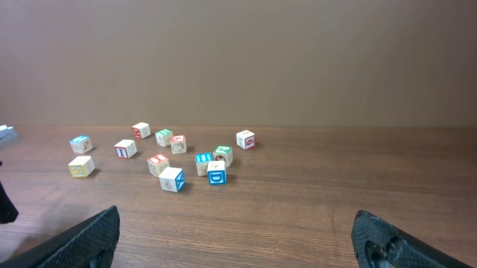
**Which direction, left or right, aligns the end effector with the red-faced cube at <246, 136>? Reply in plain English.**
Right.

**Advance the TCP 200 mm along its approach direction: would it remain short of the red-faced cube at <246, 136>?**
yes

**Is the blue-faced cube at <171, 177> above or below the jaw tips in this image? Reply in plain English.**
The blue-faced cube at <171, 177> appears above the jaw tips in the image.

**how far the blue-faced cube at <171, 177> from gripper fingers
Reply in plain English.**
321 mm, roughly.

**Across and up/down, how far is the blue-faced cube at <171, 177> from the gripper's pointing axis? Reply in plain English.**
The gripper should go 107 mm to the left and 159 mm down.

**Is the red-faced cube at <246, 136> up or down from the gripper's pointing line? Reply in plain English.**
In the tool frame, the vertical direction toward the red-faced cube at <246, 136> is down.

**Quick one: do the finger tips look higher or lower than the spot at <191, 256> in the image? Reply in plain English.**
The finger tips are higher in the image.

